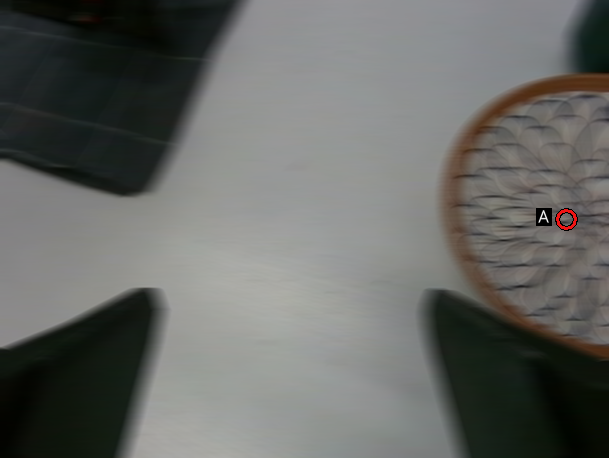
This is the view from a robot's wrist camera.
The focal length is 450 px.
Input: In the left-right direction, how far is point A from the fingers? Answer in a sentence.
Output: Centering the tool tip on point A calls for a sideways translation of 19.9 centimeters right.
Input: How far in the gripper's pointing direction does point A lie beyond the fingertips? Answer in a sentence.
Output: In the gripper's forward direction, the gap from the tips to point A measures 13.8 centimeters.
